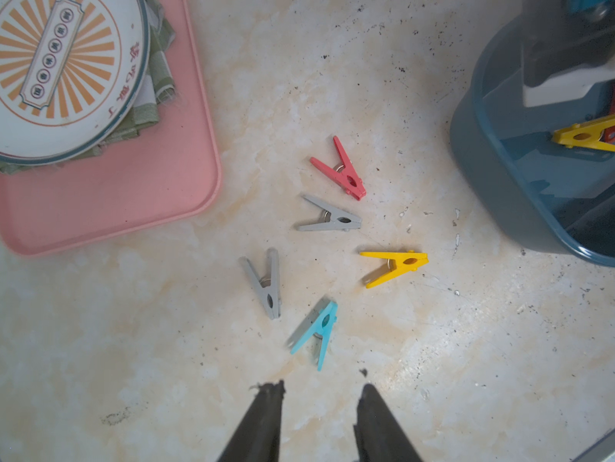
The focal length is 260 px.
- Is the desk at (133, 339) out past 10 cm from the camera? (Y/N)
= Y
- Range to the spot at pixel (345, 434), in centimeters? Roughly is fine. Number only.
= 22
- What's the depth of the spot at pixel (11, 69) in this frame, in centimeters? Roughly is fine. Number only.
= 24
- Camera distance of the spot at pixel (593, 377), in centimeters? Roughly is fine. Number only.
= 20
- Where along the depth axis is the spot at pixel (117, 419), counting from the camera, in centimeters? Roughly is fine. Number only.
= 23
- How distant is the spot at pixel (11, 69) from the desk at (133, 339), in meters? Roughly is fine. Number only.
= 0.25
